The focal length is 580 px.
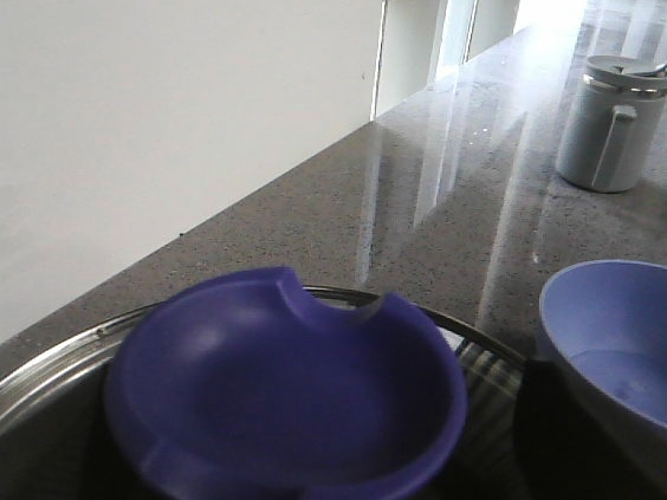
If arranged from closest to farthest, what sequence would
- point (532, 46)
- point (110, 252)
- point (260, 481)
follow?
point (260, 481), point (110, 252), point (532, 46)

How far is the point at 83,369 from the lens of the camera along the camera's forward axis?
177mm

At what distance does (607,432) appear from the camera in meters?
0.088

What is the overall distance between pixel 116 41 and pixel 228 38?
10.7 centimetres

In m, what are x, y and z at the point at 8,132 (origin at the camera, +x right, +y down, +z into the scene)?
(-0.175, -0.063, 0.318)

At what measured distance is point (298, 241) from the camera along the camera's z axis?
48.4cm

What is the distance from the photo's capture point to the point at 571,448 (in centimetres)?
9.9

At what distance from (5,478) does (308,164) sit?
1.803 ft

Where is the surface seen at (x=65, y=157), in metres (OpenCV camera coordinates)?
(-0.162, -0.056, 0.355)

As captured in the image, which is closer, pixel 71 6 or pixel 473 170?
pixel 71 6

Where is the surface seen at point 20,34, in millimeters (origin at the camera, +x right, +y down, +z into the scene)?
(-162, -112, 304)

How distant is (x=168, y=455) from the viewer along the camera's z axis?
0.087 metres

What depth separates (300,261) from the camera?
1.511 feet

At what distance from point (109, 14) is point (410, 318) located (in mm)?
313

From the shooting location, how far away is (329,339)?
11.5cm

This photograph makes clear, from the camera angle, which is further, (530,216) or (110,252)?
(530,216)

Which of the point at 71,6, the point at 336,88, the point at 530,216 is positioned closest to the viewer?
the point at 71,6

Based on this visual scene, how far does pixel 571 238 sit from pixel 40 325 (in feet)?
1.411

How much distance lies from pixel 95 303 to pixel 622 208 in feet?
1.602

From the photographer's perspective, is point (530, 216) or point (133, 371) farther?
point (530, 216)

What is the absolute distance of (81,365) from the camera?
0.580 ft

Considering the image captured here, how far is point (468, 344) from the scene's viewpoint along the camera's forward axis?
0.185m

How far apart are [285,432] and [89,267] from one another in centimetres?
34.4
